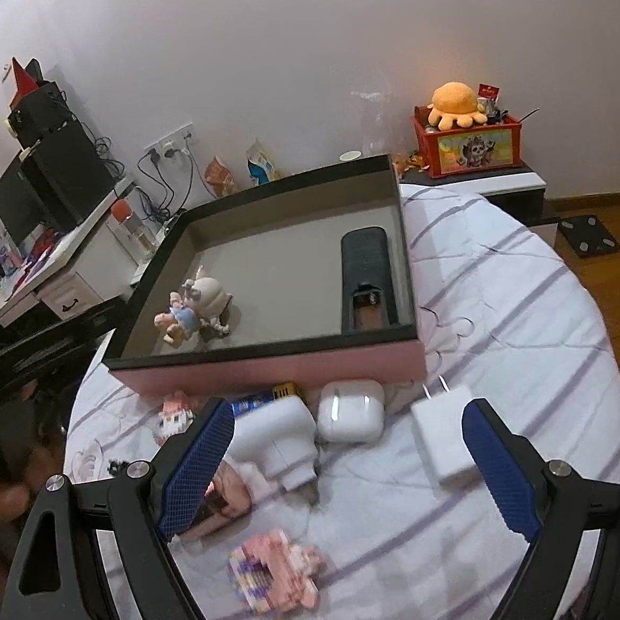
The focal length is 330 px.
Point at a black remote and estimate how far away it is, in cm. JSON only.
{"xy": [368, 281], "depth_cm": 26.3}
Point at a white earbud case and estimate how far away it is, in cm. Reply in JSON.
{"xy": [351, 411], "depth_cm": 19.9}
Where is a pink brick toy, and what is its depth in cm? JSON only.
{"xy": [273, 578], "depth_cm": 14.0}
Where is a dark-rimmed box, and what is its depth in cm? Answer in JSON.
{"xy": [268, 348], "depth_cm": 20.0}
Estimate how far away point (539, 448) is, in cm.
16.1
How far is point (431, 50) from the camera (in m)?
0.80
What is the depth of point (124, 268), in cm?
102.6
